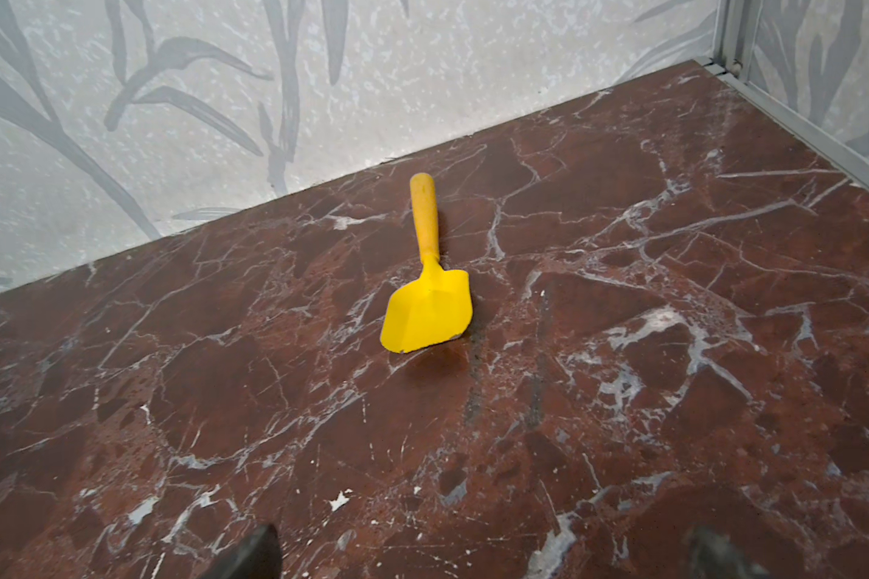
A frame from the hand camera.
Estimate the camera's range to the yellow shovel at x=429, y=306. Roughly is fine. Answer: roughly 32 centimeters
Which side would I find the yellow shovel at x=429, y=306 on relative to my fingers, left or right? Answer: left
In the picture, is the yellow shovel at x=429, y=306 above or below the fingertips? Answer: above
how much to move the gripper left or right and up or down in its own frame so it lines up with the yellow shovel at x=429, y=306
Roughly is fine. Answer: 3 centimeters to the left and 6 centimeters down
